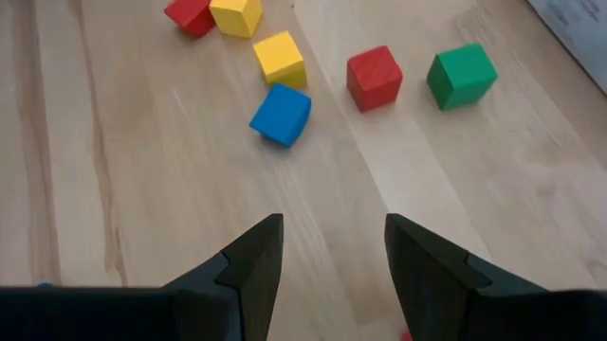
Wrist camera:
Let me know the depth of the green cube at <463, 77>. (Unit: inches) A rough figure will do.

around 8 inches

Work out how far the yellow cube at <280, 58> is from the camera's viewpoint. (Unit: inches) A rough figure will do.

around 9 inches

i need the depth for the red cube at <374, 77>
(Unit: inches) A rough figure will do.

around 8 inches

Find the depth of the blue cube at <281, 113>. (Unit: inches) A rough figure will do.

around 8 inches

